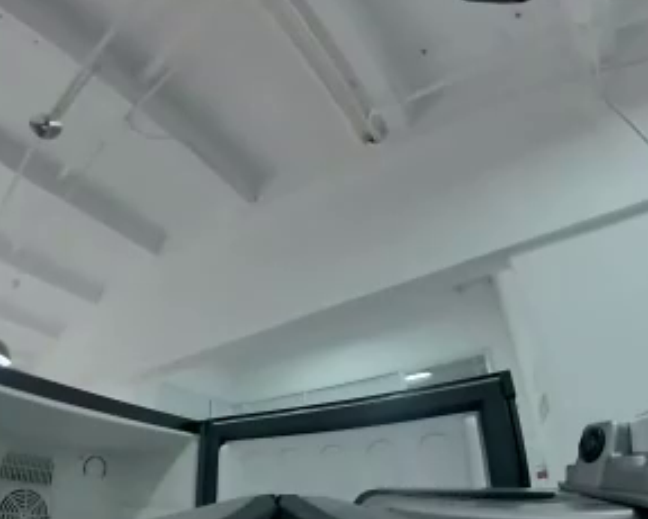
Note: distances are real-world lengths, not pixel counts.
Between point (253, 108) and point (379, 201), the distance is 1.32 m.
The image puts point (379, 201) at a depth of 2.89 m.
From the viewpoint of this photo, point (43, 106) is 2.33 m away.
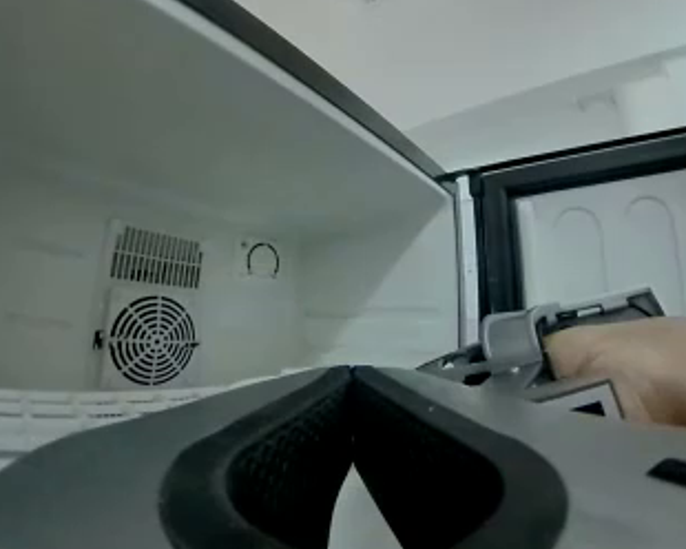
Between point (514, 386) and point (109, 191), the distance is 0.32 m.
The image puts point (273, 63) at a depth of 0.15 m.
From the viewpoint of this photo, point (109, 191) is 0.25 m away.
